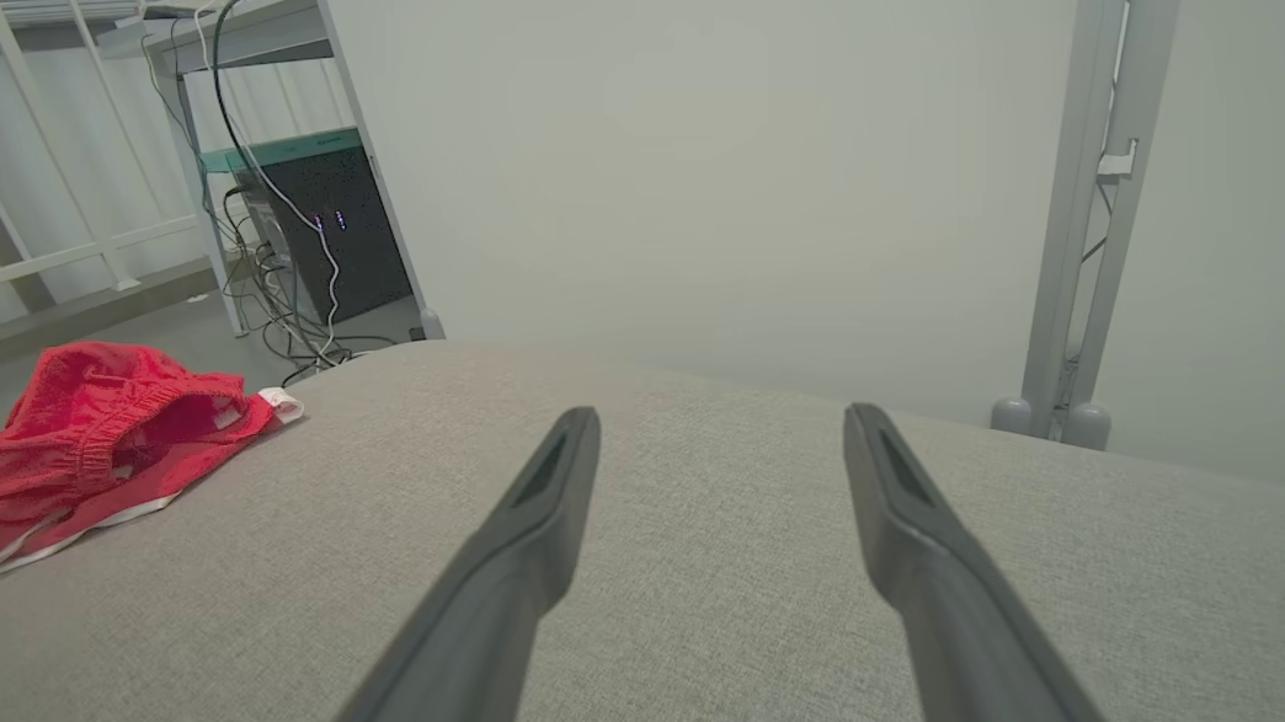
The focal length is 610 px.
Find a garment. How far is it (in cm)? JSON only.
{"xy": [100, 437], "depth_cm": 36.0}
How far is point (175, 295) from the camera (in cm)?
226.1
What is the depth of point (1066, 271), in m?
0.575
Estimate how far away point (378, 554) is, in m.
0.323
